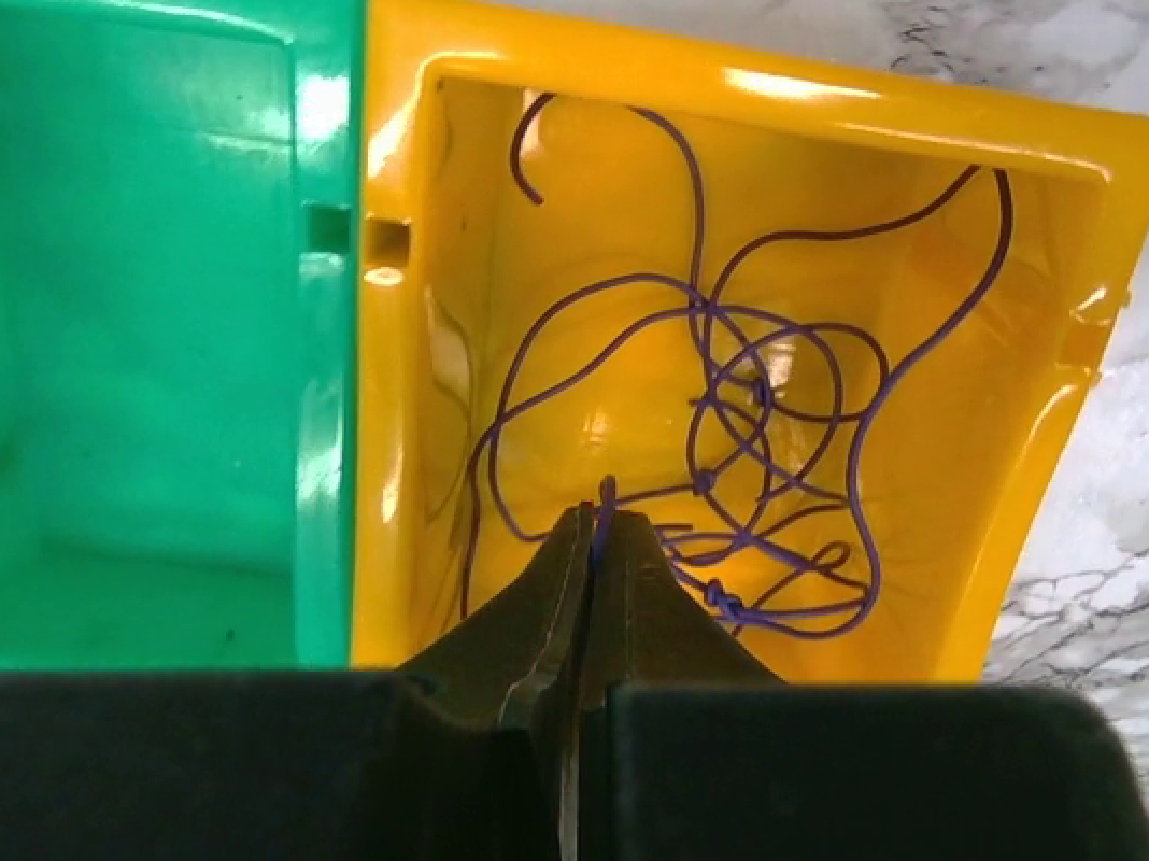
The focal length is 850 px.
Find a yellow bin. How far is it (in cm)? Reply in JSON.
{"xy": [909, 203], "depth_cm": 19.5}
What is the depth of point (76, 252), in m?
0.203
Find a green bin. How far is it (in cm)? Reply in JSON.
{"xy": [158, 106], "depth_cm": 19.0}
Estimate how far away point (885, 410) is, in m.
0.200
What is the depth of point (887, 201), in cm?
19.6
